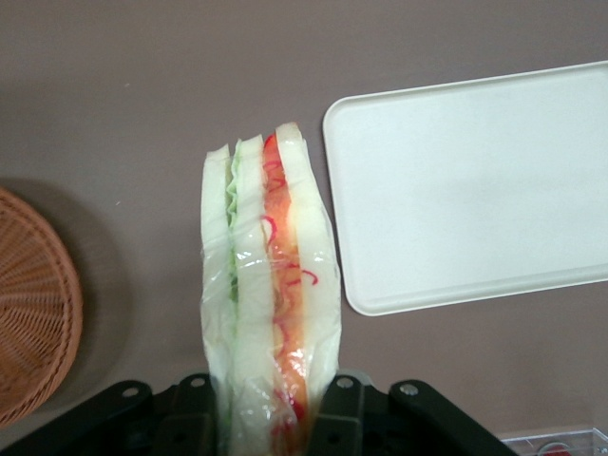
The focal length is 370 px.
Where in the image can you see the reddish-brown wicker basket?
[33, 303]

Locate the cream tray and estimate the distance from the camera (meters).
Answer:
(475, 185), 0.453 meters

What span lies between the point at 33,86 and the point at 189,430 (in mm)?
503

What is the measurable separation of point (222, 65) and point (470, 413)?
0.54 meters

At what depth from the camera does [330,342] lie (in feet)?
0.39

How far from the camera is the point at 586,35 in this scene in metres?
0.44

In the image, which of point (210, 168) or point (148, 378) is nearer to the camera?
point (210, 168)

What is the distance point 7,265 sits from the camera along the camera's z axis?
0.43 meters

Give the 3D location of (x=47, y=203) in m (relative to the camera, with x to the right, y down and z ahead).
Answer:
(-0.314, -0.035, 0.444)

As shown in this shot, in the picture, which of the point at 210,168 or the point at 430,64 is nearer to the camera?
the point at 210,168

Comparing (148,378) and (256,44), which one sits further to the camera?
(148,378)

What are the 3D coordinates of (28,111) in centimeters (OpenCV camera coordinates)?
(-32.9, -14.4, 43.5)

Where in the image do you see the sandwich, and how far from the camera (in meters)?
(268,294), 0.121 meters

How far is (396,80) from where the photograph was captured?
440mm

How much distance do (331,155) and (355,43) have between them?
13.5 centimetres

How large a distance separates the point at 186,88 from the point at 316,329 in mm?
405

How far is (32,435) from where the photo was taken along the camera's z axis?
0.09m

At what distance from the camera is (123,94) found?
0.44 metres

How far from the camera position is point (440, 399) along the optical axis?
106 mm

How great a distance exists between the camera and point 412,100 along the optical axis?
0.44 m
